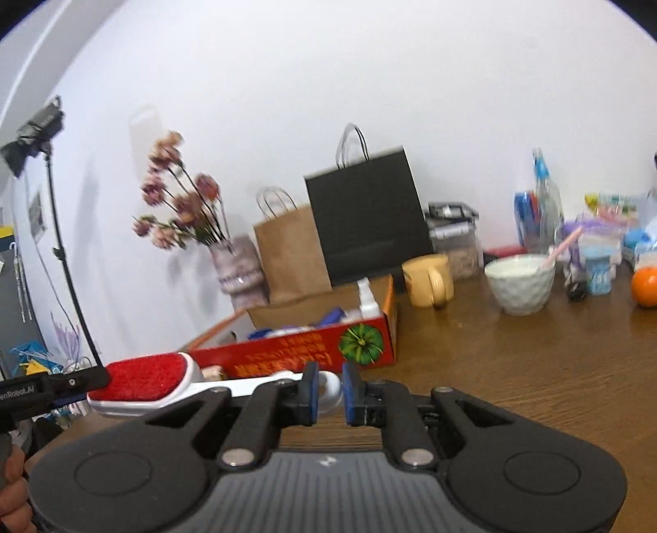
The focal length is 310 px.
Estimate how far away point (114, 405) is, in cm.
18.0
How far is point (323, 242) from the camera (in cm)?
72.8
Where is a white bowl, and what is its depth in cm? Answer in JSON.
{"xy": [521, 289], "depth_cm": 37.0}
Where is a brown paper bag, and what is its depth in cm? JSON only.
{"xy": [288, 239], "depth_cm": 80.4}
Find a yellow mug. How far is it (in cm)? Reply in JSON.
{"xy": [430, 283], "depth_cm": 54.1}
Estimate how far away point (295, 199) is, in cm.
82.6
